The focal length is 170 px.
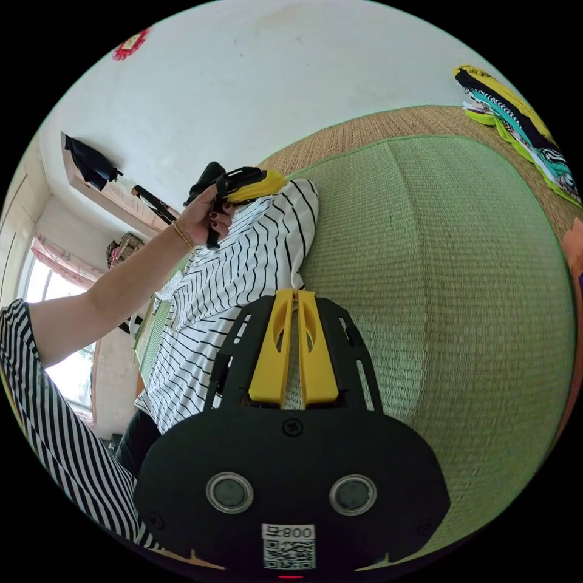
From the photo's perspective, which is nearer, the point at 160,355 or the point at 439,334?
the point at 439,334

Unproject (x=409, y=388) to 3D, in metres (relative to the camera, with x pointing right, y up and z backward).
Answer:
(0.099, -0.079, -0.116)

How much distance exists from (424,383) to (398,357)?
0.034 m

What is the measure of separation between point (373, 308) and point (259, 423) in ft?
0.507

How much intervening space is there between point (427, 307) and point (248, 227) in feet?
1.333

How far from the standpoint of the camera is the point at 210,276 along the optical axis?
16.54 inches

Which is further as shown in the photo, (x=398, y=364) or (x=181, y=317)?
(x=181, y=317)

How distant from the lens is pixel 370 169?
0.805 feet

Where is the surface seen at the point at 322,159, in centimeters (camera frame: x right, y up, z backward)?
(7.1, 35.5, -35.6)

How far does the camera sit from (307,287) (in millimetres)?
229

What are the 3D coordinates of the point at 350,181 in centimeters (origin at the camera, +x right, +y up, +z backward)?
(10.4, 21.5, -26.7)

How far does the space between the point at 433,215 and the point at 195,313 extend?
0.494m

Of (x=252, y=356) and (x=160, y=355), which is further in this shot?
(x=160, y=355)

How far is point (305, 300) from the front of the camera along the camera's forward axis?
10.7 cm

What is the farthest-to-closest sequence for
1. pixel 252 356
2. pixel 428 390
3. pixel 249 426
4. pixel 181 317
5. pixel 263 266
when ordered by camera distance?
pixel 181 317
pixel 263 266
pixel 428 390
pixel 252 356
pixel 249 426

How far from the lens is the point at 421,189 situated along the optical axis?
0.172 m

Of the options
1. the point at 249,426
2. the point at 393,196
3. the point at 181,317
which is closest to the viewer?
the point at 249,426

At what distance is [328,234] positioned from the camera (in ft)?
0.802

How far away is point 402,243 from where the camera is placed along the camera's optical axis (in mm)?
168

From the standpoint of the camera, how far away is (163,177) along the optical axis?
29.98 inches

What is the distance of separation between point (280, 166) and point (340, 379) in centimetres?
64.9

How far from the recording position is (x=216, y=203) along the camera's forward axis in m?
0.242

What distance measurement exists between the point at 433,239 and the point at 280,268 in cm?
20.5
